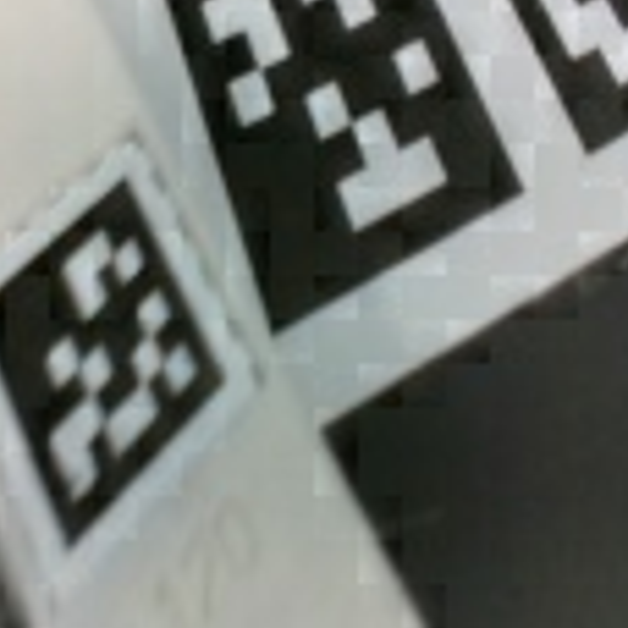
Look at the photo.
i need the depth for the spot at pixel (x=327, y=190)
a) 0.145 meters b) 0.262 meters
a
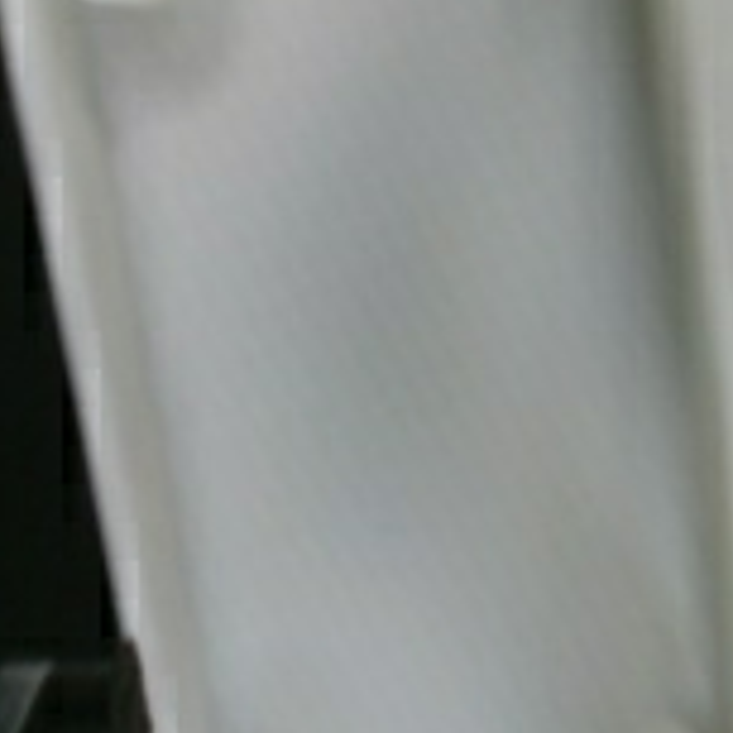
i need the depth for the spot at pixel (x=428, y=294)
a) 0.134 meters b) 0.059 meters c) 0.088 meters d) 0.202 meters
d
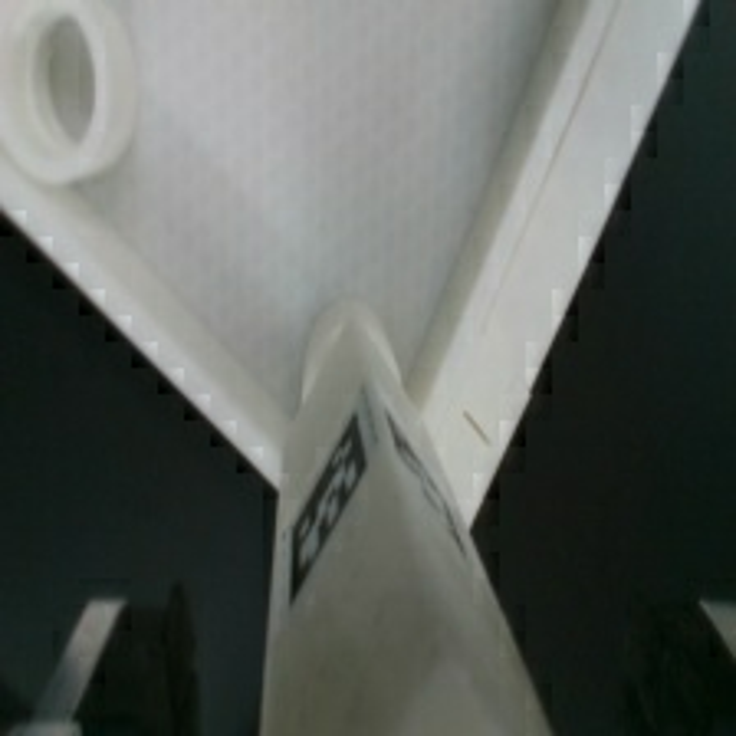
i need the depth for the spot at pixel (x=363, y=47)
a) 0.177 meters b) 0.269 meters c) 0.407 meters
a
